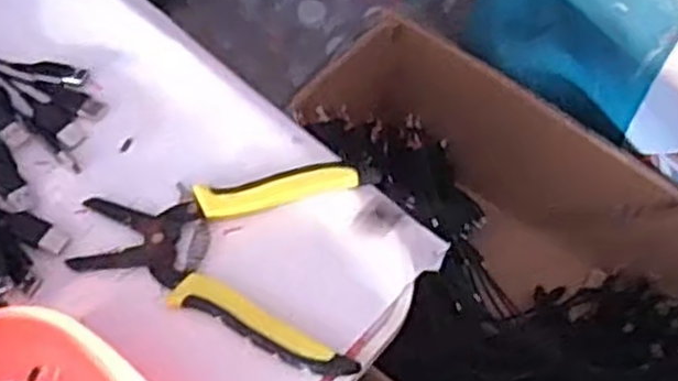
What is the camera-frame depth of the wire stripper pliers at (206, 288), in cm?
45.2
